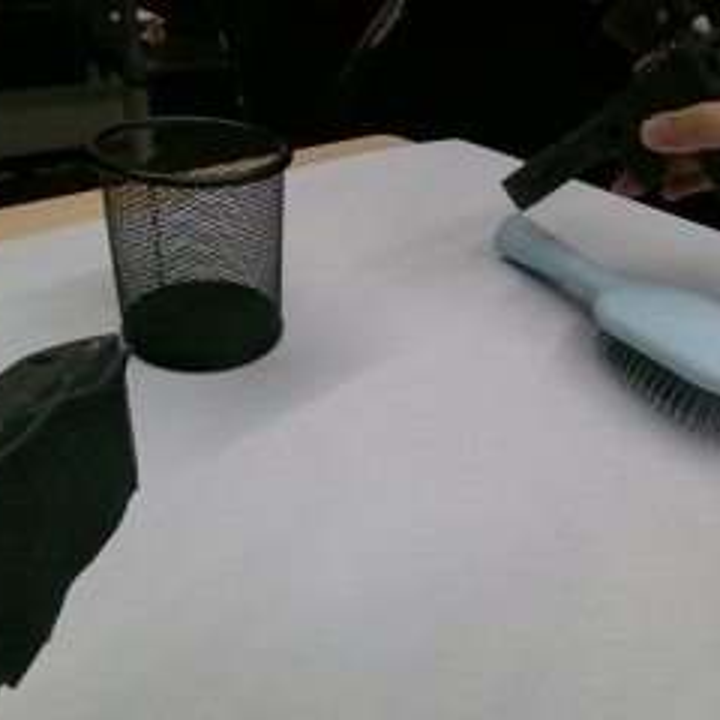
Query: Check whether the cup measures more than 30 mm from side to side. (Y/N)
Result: Y
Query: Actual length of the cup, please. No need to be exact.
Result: Around 126 mm, longest side.
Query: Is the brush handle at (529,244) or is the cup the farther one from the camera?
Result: I think the brush handle.
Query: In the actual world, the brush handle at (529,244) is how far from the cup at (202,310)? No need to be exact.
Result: 226 mm or so.
